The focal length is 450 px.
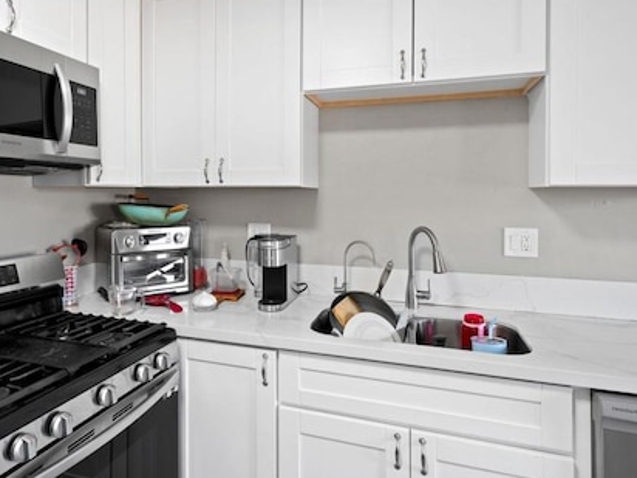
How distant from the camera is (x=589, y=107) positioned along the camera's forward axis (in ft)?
5.24

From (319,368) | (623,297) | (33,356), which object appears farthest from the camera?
(623,297)

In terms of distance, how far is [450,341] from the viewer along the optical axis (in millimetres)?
1883

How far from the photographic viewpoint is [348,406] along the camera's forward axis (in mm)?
1541

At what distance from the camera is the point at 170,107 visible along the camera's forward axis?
6.67 ft

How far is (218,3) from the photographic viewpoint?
192cm

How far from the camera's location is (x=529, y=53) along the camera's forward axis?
63.7 inches

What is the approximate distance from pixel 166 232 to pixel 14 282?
2.11ft

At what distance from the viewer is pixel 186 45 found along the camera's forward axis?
78.1 inches

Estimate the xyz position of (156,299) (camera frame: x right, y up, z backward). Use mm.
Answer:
(-713, -262, -1948)

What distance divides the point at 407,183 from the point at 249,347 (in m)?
1.01

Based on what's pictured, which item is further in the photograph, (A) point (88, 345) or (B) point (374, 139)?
(B) point (374, 139)

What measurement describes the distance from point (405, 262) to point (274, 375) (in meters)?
0.80

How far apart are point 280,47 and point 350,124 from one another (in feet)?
1.59

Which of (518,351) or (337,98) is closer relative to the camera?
(518,351)

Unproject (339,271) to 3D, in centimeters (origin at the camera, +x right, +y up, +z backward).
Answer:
(9, -15, -216)

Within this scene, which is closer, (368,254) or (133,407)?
(133,407)

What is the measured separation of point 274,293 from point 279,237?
238 mm

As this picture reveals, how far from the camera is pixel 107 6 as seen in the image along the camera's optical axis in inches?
71.3

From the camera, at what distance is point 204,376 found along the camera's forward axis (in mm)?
1683

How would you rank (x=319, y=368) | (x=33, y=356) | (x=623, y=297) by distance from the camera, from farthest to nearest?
(x=623, y=297)
(x=319, y=368)
(x=33, y=356)

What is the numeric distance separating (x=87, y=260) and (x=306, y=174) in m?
1.15

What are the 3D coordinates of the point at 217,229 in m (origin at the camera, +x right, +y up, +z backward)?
(-0.54, 0.05, -2.34)
